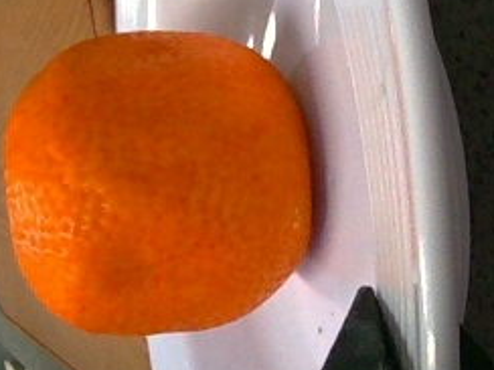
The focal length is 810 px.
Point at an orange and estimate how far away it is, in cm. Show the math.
Location: (154, 182)
Endpoints: (7, 197), (311, 168)
Size in the image = sqrt((311 - 7)^2 + (197 - 168)^2) = 305 px
Physical size ≈ 6.1 cm
Depth = focal length * physical size / size in the image = 810 * 6.1 / 305 = 16.2 cm
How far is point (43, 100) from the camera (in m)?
0.156
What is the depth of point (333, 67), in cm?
16.8
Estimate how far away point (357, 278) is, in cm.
16.7
